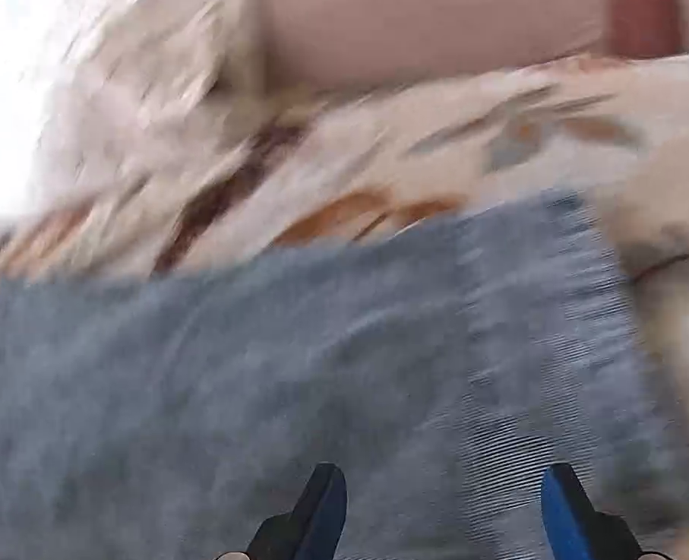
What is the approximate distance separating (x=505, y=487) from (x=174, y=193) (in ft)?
1.10

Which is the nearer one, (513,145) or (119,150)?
(513,145)

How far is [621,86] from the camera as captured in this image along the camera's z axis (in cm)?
31.3

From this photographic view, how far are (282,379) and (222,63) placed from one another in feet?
1.04

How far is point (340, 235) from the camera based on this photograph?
0.836ft

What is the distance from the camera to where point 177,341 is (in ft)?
0.77

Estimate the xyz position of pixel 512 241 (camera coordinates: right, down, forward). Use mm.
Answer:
(68, -17, 182)

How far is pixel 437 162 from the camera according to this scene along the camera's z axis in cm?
28.4

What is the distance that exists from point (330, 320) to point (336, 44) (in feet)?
1.04

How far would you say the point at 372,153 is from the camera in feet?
1.03

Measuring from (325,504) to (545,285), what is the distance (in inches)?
4.67

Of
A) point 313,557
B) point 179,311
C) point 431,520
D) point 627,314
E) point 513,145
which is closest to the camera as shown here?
point 313,557

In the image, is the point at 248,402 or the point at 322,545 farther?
the point at 248,402

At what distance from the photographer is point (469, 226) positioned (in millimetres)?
192

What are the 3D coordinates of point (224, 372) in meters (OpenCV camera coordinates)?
(-0.057, 0.041, 0.209)

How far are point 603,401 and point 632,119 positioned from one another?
0.24 meters

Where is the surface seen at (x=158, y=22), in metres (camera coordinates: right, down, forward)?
(-0.190, -0.250, 0.377)

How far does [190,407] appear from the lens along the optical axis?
0.20m

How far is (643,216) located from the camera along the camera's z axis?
0.20 meters

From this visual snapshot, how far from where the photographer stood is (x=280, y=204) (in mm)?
297

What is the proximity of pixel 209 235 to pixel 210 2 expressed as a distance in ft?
0.85

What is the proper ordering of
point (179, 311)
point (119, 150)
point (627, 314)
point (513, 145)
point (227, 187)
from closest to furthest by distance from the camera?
point (627, 314), point (179, 311), point (513, 145), point (227, 187), point (119, 150)
